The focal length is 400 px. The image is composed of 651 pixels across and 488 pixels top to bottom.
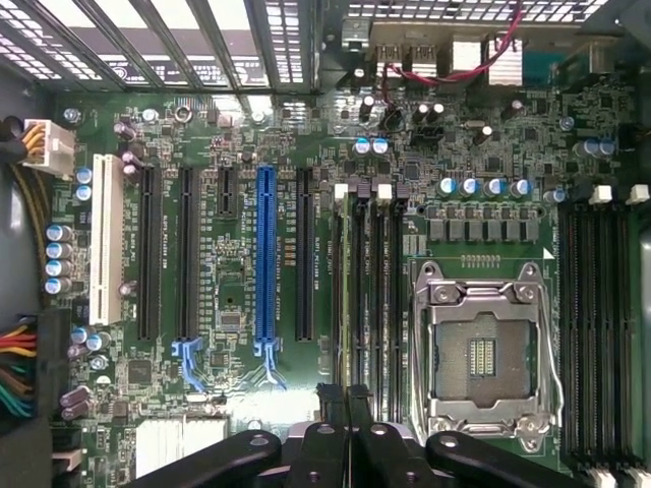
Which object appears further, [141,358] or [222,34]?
[141,358]

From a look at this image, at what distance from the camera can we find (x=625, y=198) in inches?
8.14

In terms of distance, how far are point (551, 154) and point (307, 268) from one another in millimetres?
151

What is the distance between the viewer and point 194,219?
214 mm

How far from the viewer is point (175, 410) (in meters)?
0.211

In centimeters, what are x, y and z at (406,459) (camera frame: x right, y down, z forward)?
(1.8, 4.5, 8.5)

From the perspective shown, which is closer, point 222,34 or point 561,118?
point 222,34

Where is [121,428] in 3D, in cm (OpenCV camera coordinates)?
(-10.8, 9.5, 21.0)

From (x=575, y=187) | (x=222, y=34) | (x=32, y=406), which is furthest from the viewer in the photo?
(x=575, y=187)

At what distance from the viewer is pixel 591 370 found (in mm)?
216

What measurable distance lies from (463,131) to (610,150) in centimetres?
7.9

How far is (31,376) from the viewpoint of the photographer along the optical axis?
0.619 ft

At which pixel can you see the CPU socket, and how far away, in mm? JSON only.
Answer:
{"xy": [484, 350], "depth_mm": 215}

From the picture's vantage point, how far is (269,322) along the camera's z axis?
207 mm

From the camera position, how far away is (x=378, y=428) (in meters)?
0.103

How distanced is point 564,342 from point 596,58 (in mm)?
148

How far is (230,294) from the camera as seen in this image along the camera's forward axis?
0.214m

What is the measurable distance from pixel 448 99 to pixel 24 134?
0.213 meters
